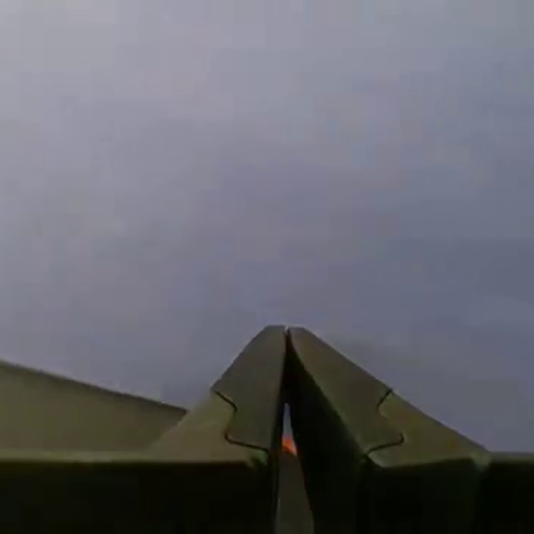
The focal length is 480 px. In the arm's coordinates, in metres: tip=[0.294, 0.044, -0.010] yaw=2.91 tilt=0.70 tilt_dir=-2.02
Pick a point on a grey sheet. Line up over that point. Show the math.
Grey sheet: at (86, 183)
Going straight down, the gripper lands at: (280, 354)
Error right in the picture ≈ -0.045 m
Error up in the picture ≈ 0.036 m
Picture right, in the arm's axes = (cos(yaw), sin(yaw)) = (cos(2.91), sin(2.91)) = (-0.973, 0.230)
Picture up, in the arm's axes = (-sin(yaw), cos(yaw)) = (-0.230, -0.973)
Move = error right × picture right + error up × picture up = -0.045 × (-0.973, 0.230) + 0.036 × (-0.230, -0.973) = (0.036, -0.045) m
Target = tip + move = (0.294, 0.044) + (0.036, -0.045) = (0.330, -0.001) m
Distance to move = √(0.036² + (-0.045)²) = 0.058 m
Lined up before moving (within 0.02 m)? 0.058 ≥ 0.02, so no
